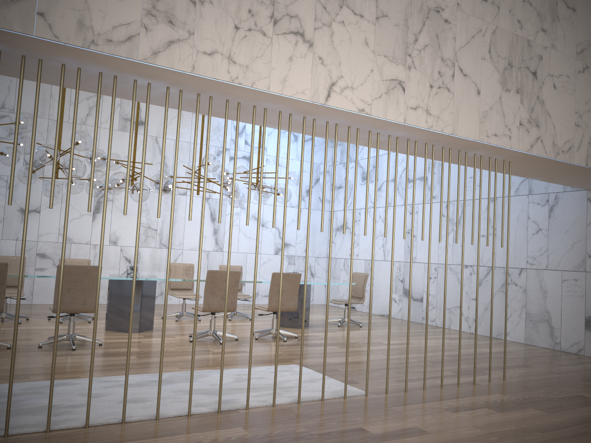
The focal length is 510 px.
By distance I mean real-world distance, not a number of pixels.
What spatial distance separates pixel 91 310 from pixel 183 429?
3.18 meters

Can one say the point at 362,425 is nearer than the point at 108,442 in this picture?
No

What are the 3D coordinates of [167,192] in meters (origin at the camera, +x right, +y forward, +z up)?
(-1.88, 7.48, 0.43)

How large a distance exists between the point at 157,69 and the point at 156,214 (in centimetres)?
822

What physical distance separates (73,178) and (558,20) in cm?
628

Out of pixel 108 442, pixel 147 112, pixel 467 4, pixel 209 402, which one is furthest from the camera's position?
pixel 467 4

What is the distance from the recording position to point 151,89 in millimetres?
4061

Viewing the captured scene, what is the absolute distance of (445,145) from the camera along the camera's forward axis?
5430 mm

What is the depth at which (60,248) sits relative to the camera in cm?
1048

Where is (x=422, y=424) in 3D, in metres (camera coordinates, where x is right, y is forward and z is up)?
(0.98, 3.95, -1.57)

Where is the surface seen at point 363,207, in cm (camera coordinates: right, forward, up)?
(168, 1258, 35)

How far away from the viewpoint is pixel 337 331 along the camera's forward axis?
345 inches

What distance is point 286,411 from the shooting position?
4089mm

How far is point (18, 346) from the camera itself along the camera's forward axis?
603 centimetres

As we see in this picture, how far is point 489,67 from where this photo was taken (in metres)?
5.26

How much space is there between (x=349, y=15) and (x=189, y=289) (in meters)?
6.48

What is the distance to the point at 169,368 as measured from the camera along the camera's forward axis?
5325mm

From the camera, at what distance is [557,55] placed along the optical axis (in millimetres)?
5863

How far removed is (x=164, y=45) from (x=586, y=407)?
4.78 m

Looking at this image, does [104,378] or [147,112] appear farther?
[104,378]

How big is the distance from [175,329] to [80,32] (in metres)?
5.58

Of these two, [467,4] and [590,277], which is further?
[590,277]

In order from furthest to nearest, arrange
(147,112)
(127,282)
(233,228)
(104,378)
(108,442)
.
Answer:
(233,228) > (127,282) > (104,378) > (147,112) > (108,442)
